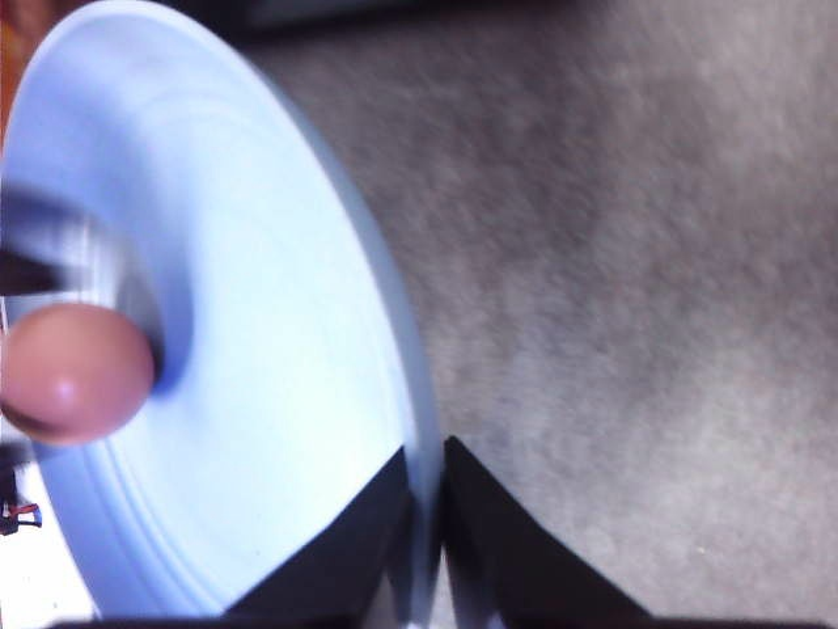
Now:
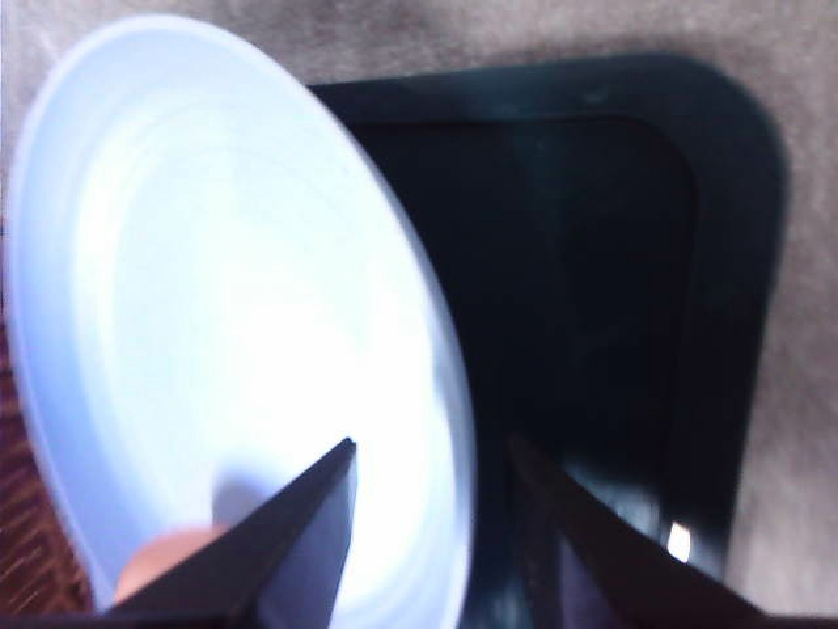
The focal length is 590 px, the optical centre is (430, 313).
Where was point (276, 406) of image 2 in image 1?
out of view
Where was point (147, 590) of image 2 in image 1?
on the gripper
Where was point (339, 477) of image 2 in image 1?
on the gripper
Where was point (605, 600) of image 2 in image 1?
on the gripper
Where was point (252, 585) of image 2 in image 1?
on the gripper
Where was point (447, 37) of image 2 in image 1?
out of view
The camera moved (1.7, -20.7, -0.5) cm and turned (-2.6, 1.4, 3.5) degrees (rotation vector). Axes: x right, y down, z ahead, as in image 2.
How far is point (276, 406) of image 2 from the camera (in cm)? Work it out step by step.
Same point in image 1: out of view, so can't triangulate
Estimated depth ≈ 17.8 cm
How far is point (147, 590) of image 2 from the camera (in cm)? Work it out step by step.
Same point in image 1: it moves with the camera, so can't triangulate
Estimated depth ≈ 7.0 cm
